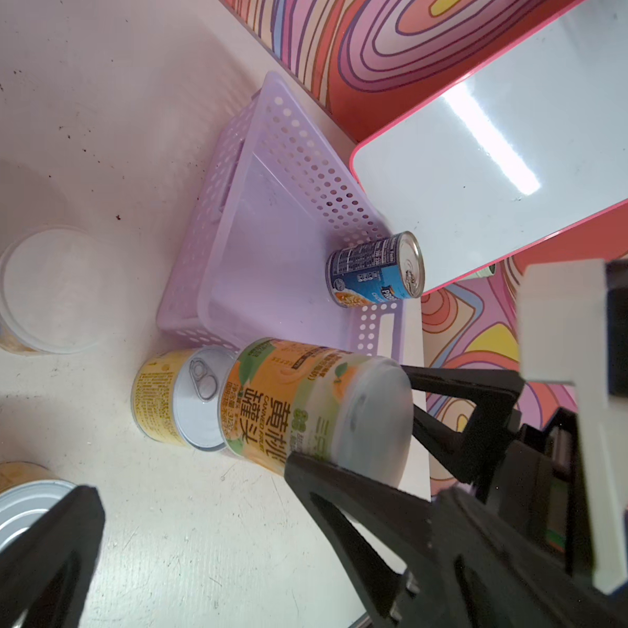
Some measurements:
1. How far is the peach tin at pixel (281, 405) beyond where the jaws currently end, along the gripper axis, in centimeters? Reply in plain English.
The forward offset of the peach tin at pixel (281, 405) from the gripper's fingertips along the gripper's pointing direction is 8.8cm.
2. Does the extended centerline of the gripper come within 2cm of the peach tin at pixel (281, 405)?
No
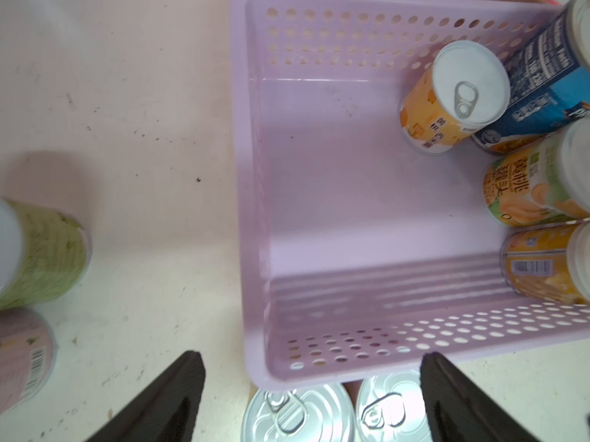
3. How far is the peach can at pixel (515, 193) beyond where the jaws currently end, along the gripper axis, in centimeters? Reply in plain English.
The forward offset of the peach can at pixel (515, 193) from the gripper's fingertips along the gripper's pointing direction is 16.4cm.
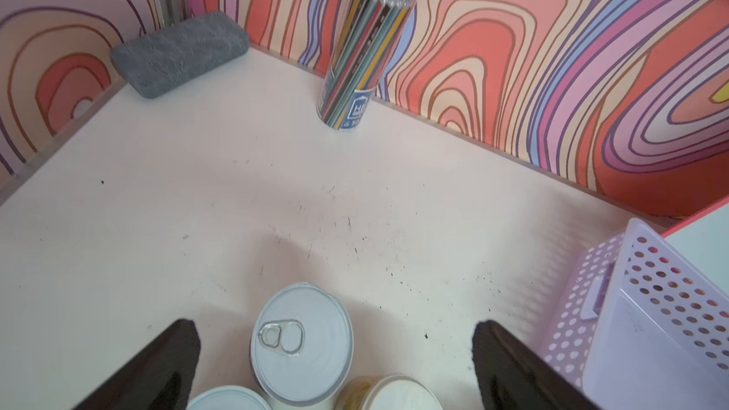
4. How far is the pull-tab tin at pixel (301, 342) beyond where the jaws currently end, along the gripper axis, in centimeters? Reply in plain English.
The forward offset of the pull-tab tin at pixel (301, 342) from the gripper's fingertips along the gripper's pointing direction is 7.3cm.
